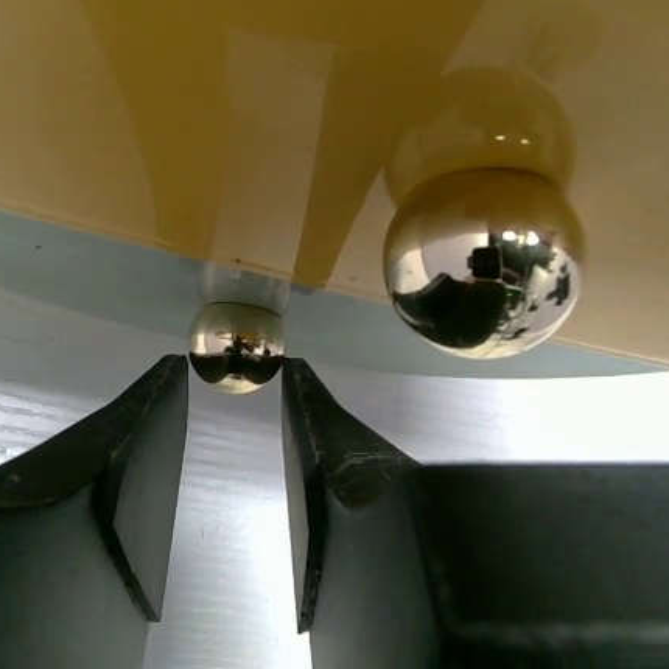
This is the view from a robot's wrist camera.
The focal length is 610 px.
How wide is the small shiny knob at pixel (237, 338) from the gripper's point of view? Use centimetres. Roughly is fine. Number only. 2
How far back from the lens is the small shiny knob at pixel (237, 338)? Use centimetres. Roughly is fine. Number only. 13
